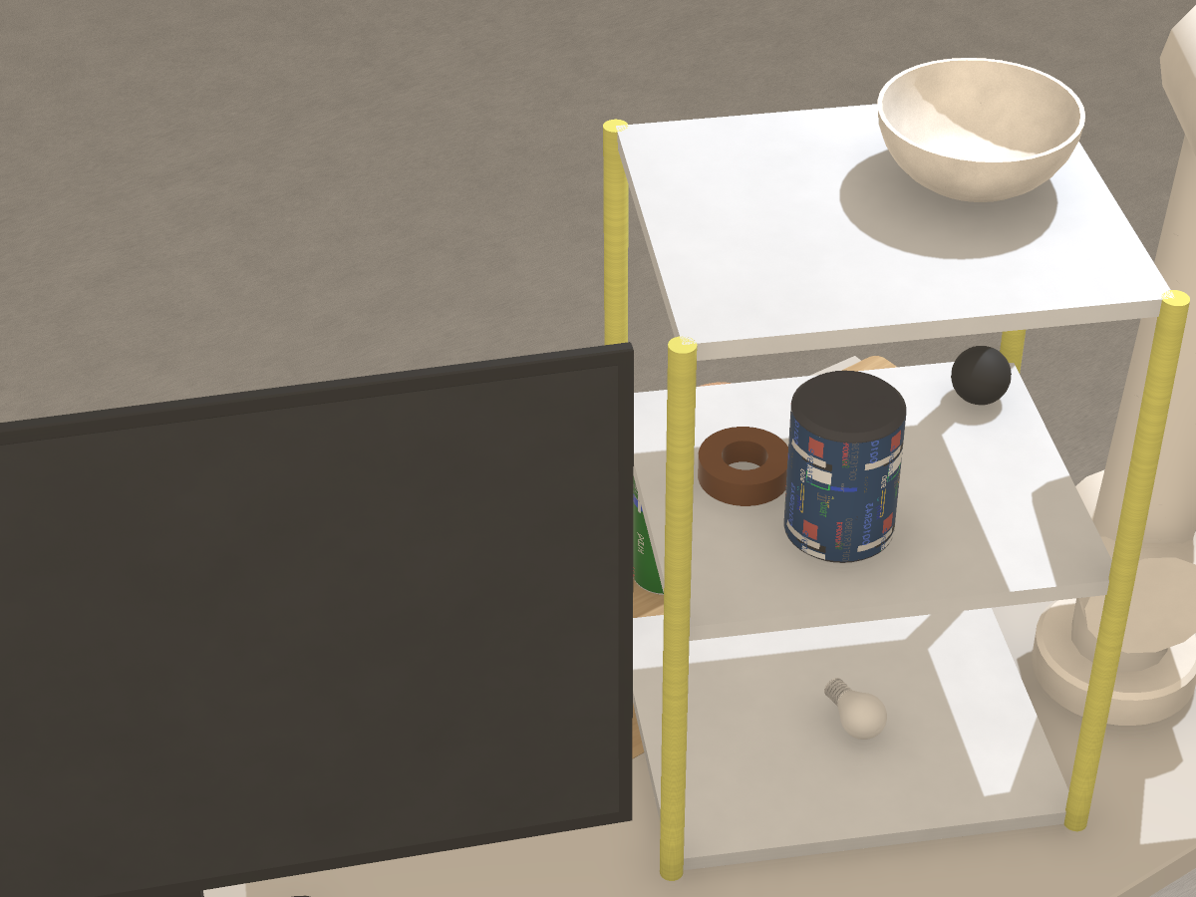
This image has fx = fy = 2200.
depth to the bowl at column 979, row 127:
1.44 m
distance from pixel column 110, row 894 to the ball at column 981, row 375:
0.69 m
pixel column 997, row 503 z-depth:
1.51 m
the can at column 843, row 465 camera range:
1.40 m
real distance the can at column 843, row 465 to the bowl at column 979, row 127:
0.24 m
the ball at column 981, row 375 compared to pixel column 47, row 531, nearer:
Pixel column 47, row 531
